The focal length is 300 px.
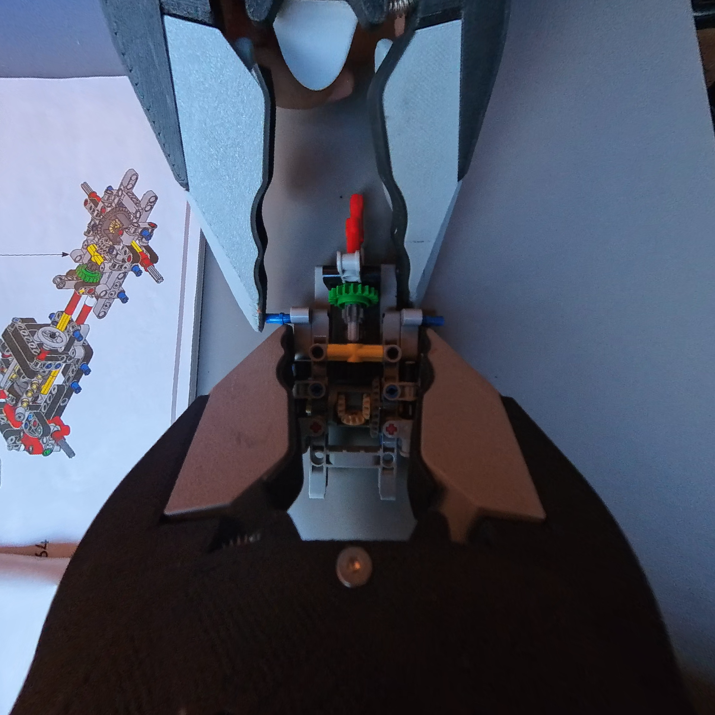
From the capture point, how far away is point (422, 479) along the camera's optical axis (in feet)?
0.234

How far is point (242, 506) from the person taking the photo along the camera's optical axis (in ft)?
0.207

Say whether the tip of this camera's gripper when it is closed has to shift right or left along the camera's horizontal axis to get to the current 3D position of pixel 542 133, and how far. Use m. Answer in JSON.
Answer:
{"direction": "right", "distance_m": 0.101}

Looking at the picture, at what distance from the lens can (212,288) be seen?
16.3 cm

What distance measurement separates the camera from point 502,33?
0.282 feet

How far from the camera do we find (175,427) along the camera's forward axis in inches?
3.17

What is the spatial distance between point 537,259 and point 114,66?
26.3 centimetres

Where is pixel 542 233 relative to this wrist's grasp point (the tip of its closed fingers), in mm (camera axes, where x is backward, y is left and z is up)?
(-6, -97, 50)

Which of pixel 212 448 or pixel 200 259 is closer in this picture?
pixel 212 448

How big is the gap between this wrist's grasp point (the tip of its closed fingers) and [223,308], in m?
0.074

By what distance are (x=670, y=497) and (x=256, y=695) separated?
19.7 cm

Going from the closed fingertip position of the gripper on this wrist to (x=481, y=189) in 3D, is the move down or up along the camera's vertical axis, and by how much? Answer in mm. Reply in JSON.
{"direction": "up", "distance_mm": 75}

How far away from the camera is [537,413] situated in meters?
0.151

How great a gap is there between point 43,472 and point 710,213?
367mm

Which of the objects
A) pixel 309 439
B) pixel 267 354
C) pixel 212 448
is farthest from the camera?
pixel 309 439

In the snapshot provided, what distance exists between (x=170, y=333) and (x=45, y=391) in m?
0.071

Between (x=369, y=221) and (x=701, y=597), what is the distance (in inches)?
9.55

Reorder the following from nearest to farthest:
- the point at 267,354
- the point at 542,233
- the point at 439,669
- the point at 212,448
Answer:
the point at 439,669 → the point at 212,448 → the point at 267,354 → the point at 542,233

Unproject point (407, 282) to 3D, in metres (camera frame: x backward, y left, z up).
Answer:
(-0.131, -0.022, 0.033)

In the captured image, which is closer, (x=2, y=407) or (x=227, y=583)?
(x=227, y=583)

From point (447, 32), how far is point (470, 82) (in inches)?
0.55

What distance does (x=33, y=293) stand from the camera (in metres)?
0.161

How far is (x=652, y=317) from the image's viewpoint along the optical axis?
15.2 centimetres

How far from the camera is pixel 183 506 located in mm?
62

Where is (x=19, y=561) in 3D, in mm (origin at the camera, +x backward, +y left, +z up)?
(-142, 160, -96)

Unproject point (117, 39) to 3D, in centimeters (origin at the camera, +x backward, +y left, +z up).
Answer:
(-7.7, 6.2, 8.2)

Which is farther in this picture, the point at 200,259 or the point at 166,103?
the point at 200,259
